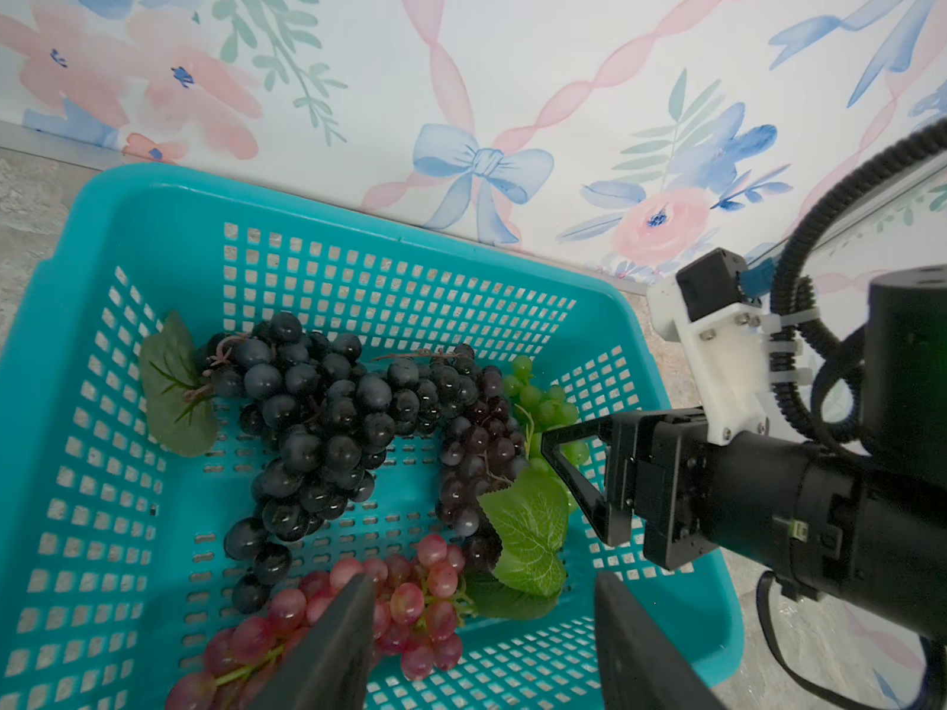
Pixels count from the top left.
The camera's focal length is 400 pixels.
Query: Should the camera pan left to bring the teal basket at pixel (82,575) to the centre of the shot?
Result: Yes.
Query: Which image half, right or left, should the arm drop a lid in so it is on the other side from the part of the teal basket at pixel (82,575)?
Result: Right.
